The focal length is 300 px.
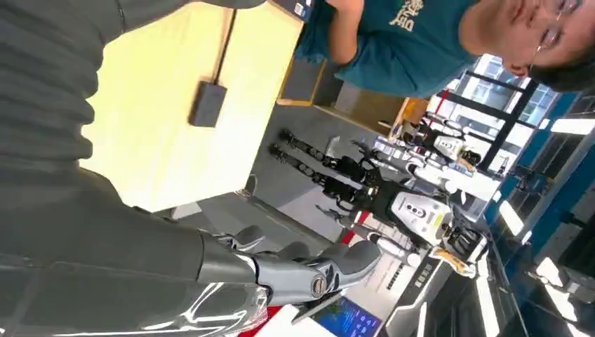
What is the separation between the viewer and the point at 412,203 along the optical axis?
209.5 centimetres

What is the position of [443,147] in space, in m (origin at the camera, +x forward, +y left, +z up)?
(4.011, -1.924, 0.308)

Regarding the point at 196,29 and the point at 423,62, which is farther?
the point at 423,62

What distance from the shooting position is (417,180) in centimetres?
225.3

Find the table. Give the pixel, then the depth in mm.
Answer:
(154, 105), 408 mm

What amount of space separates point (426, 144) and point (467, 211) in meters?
1.787

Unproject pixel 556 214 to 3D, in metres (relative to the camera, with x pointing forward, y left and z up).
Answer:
(3.406, -2.926, -0.493)

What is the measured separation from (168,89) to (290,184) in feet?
8.759

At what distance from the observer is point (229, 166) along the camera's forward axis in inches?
24.89

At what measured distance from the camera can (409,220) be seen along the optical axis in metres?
2.073

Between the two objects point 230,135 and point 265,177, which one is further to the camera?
point 265,177

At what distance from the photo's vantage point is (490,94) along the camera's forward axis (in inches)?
206.61

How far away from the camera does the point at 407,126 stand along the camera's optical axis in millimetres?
2681

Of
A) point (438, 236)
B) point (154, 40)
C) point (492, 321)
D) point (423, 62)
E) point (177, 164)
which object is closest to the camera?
point (154, 40)

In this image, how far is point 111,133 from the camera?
1.220 ft

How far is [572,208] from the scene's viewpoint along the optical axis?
3333mm

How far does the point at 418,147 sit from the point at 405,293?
11.307ft

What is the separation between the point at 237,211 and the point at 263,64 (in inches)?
45.49
